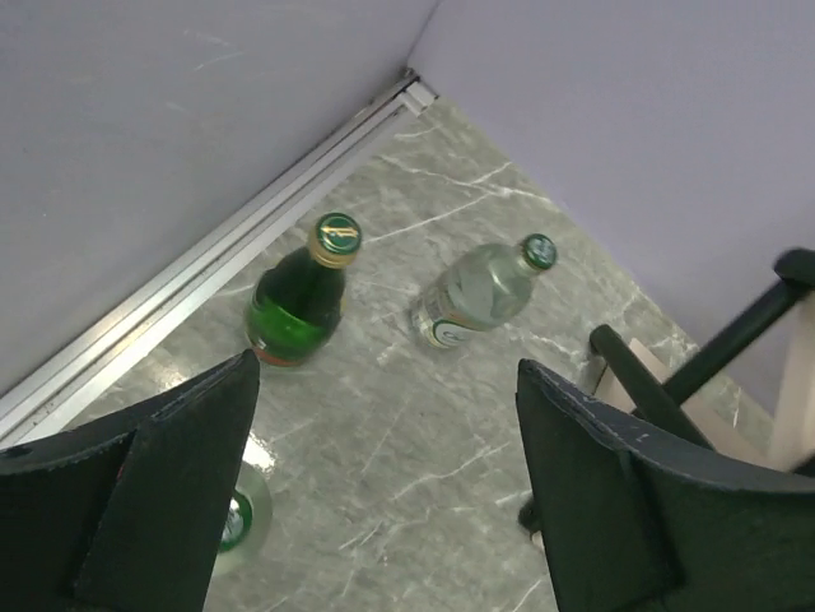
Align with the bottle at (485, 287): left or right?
right
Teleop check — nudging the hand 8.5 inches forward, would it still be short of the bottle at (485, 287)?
nope
